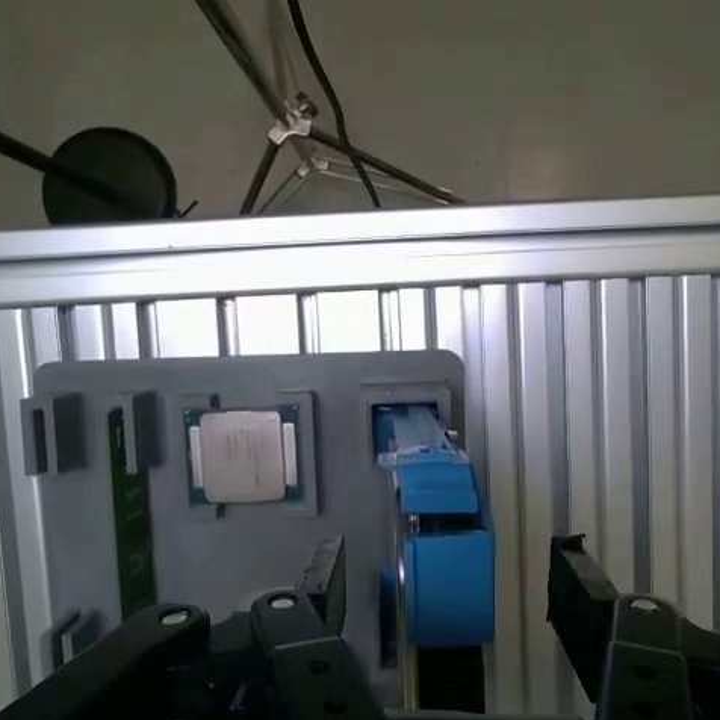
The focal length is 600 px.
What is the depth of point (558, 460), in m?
0.290
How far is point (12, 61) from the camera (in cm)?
106.5
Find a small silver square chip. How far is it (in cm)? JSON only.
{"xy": [241, 454], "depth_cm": 27.0}
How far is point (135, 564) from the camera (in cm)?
27.4
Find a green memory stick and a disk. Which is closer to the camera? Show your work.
Green memory stick: at (133, 507), depth: about 27.4 cm
Disk: at (448, 584), depth: about 13.3 cm
Comparison: 13.3 < 27.4
Answer: disk
